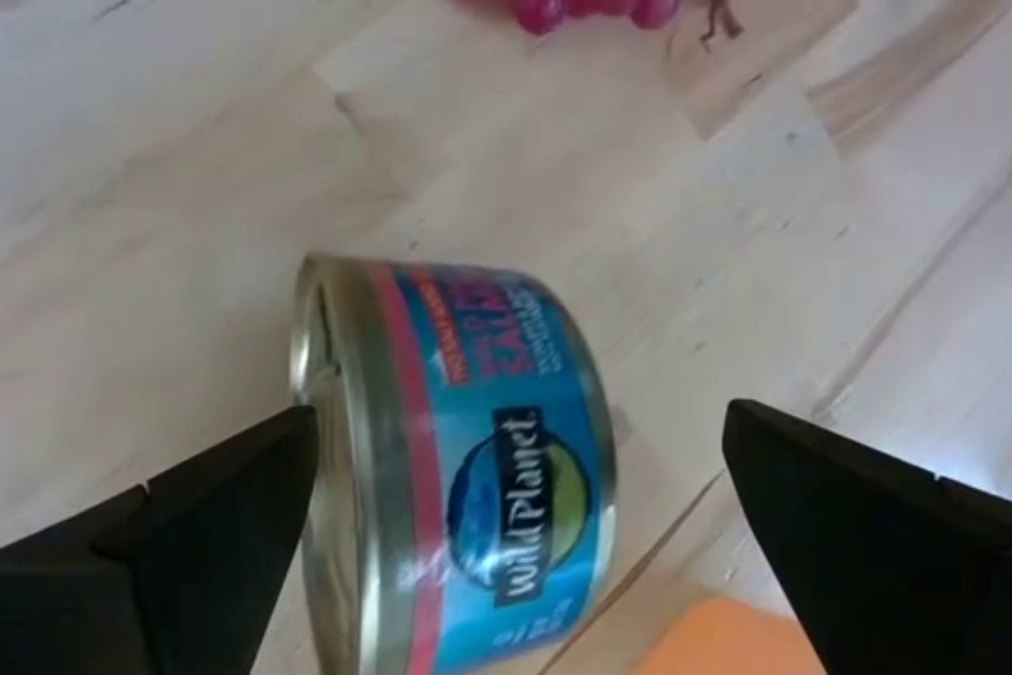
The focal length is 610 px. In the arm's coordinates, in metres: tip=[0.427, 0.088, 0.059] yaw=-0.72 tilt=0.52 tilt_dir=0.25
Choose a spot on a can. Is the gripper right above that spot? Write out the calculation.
Can: pixel (446, 450)
Where the gripper would land: (537, 434)
Gap right in the image: about -0.021 m
Gap up in the image: about 0.000 m
Image right, in the arm's axes = (cos(yaw), sin(yaw)) = (cos(-0.72), sin(-0.72)) = (0.752, -0.659)
Image up, in the arm's axes = (-sin(yaw), cos(yaw)) = (0.659, 0.752)
Move = gap right * image right + gap up * image up = -0.021 * (0.752, -0.659) + 0.000 * (0.659, 0.752) = (-0.016, 0.014) m
New position = tip + move = (0.427, 0.088) + (-0.016, 0.014) = (0.411, 0.102) m
Length of the move = sqrt((-0.016)^2 + 0.014^2) = 0.021 m
Lined up (within 0.02 m)? 0.021 >= 0.02, so no
